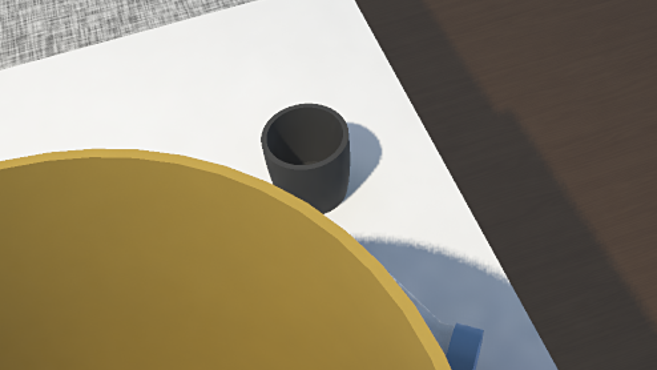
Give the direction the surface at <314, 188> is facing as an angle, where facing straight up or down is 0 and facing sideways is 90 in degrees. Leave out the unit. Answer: 87
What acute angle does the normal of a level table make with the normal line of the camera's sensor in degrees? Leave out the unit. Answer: 38
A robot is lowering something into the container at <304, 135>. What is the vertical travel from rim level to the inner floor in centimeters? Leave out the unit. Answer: 4.7
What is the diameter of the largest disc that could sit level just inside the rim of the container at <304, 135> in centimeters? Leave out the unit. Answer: 4.5
